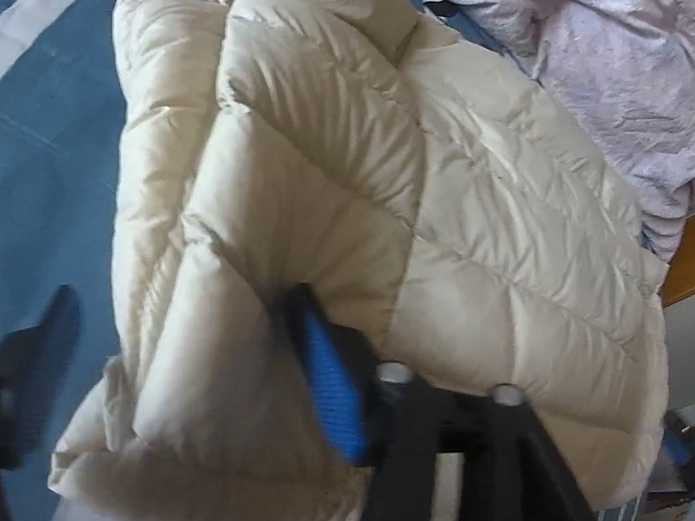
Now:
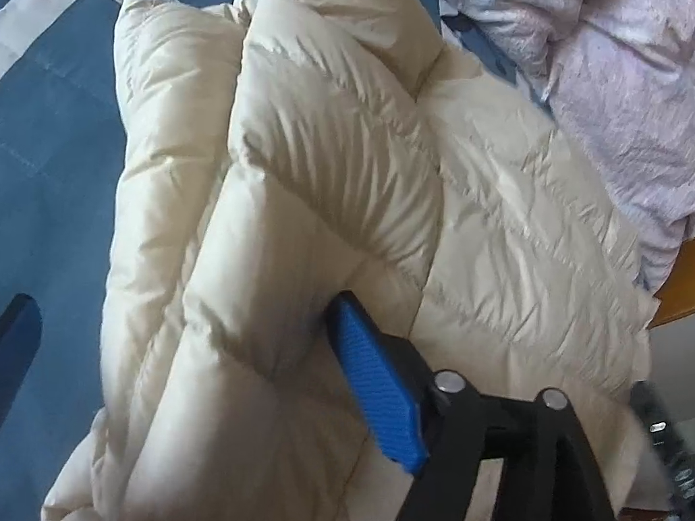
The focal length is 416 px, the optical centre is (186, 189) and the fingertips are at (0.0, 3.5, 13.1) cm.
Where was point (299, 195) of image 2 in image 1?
[284, 134]
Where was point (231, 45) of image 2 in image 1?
[218, 21]
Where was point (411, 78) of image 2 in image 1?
[390, 49]
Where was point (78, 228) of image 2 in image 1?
[86, 193]
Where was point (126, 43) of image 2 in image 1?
[124, 24]
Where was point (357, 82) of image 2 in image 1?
[333, 44]
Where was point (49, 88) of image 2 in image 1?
[55, 72]
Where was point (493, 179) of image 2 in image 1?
[476, 133]
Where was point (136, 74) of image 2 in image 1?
[134, 47]
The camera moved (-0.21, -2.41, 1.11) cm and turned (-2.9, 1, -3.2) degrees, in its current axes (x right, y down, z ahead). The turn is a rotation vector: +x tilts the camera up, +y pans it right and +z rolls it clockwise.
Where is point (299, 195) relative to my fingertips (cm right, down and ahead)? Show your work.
In image 1: (284, 134)
Lens distortion: small
Without the rotation = (284, 134) rotated by (2.9, -1, 3.2) degrees = (281, 118)
Disparity in y = 118 - 195 = -77 px
Pixels from centre = 118 - 189 = -71 px
Depth = (focal length × move down - pixels from centre × move ahead) / disparity = (416 × (-2.41) - (-71) × 1.11) / (-77) = (-1002.56 - (-78.81)) / (-77) = -923.75 / (-77) = 12.0 cm
Right of the camera = (x - centre x) × depth / focal length = (299 - 186) × 12.0 / 416 = 3.3 cm
Down from the camera = (y - centre y) × depth / focal length = (195 - 189) × 12.0 / 416 = 0.2 cm
From the fingertips = (right, down, depth) - fingertips = (3.3, 0.2, 12.0) - (0.0, 3.5, 13.1) = (3.3, -3.3, -1.1) cm
Between the fingers? no
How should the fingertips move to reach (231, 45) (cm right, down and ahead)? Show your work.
In image 1: (218, 21)
Lens distortion: too large to triangulate
Depth ≈ 15.5 cm
Right of the camera ≈ 1.8 cm
Down from the camera ≈ -5.6 cm
From the fingertips = (right, down, depth) - fingertips = (1.8, -5.6, 15.5) - (0.0, 3.5, 13.1) = (1.8, -9.1, 2.4) cm
Between the fingers? no
